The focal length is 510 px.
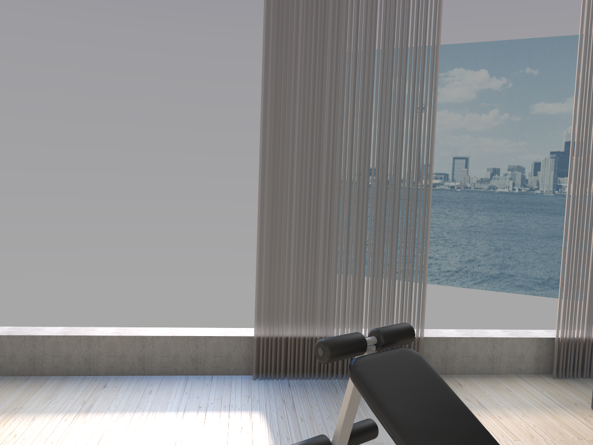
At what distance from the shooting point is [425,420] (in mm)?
1592

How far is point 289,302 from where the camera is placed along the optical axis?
10.7ft

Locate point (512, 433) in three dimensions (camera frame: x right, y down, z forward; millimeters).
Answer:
(1128, 1104, 2686)

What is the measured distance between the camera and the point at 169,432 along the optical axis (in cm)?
257

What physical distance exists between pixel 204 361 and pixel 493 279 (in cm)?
3019

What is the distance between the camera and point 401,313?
334 centimetres

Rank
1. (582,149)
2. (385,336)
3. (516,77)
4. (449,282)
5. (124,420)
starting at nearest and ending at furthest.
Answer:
(385,336), (124,420), (582,149), (516,77), (449,282)

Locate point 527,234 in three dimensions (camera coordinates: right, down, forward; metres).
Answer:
(13.44, 0.69, 29.83)

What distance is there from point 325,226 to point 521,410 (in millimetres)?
1570

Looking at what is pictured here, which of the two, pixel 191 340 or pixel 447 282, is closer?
pixel 191 340

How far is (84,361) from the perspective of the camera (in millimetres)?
3238

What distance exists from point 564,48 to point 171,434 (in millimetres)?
32057

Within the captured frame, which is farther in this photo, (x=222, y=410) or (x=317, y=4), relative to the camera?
(x=317, y=4)

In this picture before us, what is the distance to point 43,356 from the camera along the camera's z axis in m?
3.21

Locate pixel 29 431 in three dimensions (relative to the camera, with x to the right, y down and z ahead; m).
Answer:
(-1.31, 1.03, 2.52)

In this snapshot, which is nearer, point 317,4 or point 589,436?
point 589,436

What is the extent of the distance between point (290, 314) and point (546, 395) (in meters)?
1.67

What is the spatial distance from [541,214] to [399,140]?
2946cm

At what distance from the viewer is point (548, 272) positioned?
2948 cm

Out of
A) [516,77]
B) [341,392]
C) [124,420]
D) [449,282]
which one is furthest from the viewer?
[449,282]

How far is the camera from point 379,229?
3280mm

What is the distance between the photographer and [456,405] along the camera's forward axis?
1.69 metres

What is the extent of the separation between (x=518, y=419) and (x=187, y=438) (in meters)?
1.79
